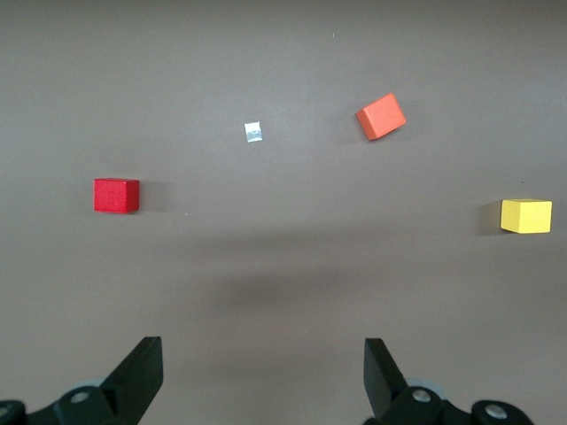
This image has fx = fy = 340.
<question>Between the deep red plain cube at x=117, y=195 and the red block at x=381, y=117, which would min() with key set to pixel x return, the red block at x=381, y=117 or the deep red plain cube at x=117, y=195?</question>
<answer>the deep red plain cube</answer>
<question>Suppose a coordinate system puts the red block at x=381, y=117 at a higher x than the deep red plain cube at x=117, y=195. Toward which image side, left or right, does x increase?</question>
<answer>right</answer>
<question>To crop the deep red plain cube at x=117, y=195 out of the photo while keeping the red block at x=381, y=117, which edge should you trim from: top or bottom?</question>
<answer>bottom</answer>
